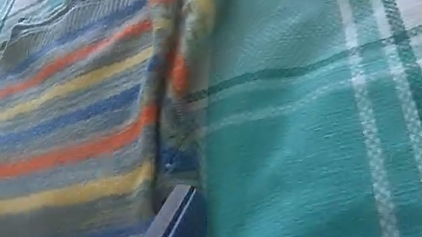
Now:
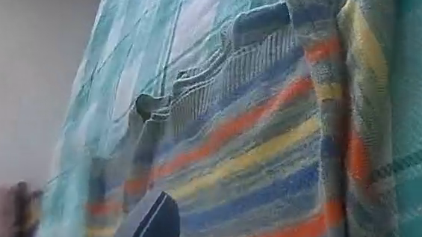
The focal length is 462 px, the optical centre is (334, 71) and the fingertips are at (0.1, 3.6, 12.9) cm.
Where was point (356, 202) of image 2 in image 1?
[171, 107]
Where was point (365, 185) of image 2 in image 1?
[181, 97]
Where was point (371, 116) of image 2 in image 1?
[196, 48]
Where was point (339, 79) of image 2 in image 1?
[173, 20]
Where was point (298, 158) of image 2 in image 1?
[122, 82]
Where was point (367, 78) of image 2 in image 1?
[198, 19]
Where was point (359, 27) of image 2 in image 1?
out of view
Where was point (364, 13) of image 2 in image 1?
out of view
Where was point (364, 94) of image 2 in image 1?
[193, 30]
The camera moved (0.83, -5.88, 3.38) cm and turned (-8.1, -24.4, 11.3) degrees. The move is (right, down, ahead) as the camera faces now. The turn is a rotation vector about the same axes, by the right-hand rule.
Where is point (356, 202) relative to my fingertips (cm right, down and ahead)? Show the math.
Same point in image 1: (171, 107)
Lens distortion: small
Corrected for the turn = (171, 107) rotated by (8.1, 24.4, -11.3) degrees = (377, 51)
Disparity in y = 51 − 202 = -151 px
Pixels from centre = 51 − 71 = -20 px
Depth = (focal length × move down − pixels from centre × move ahead) ÷ disparity = (462 × (-5.88) − (-20) × 3.38) ÷ (-151) = (-2716.56 − (-67.6)) ÷ (-151) = -2648.96 ÷ (-151) = 17.5 cm
Right of the camera = (x − centre x) × depth ÷ focal length = (356 − 334) × 17.5 ÷ 462 = 0.8 cm
Down from the camera = (y − centre y) × depth ÷ focal length = (202 − 71) × 17.5 ÷ 462 = 5.0 cm
Offset = (right, down, depth) − fingertips = (0.8, 5.0, 17.5) − (0.1, 3.6, 12.9) = (0.7, 1.4, 4.6) cm
If I closed now, would that point be between the fingertips? no
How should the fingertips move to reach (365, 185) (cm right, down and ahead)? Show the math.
Same point in image 1: (181, 97)
Lens distortion: small
Corrected for the turn = (181, 97) rotated by (8.1, 24.4, -11.3) degrees = (384, 40)
Disparity in y = 40 − 185 = -145 px
Pixels from centre = 40 − 71 = -31 px
Depth = (focal length × move down − pixels from centre × move ahead) ÷ disparity = (462 × (-5.88) − (-31) × 3.38) ÷ (-145) = (-2716.56 − (-104.78)) ÷ (-145) = -2611.78 ÷ (-145) = 18.0 cm
Right of the camera = (x − centre x) × depth ÷ focal length = (365 − 334) × 18.0 ÷ 462 = 1.2 cm
Down from the camera = (y − centre y) × depth ÷ focal length = (185 − 71) × 18.0 ÷ 462 = 4.4 cm
Offset = (right, down, depth) − fingertips = (1.2, 4.4, 18.0) − (0.1, 3.6, 12.9) = (1.1, 0.8, 5.1) cm
If I closed now, would that point be between the fingertips? no
